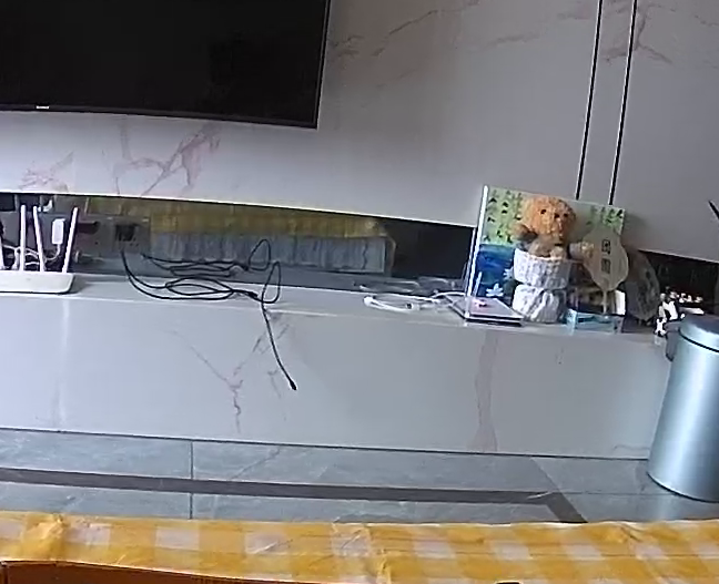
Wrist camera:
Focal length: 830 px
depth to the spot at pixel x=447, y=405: 1.9 m.
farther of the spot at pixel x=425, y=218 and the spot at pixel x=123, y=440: The spot at pixel x=425, y=218.
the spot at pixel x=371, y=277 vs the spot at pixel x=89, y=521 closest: The spot at pixel x=89, y=521.
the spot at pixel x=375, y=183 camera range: 2.0 m.
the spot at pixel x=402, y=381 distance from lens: 1.8 m.
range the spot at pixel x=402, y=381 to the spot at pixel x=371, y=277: 0.3 m.
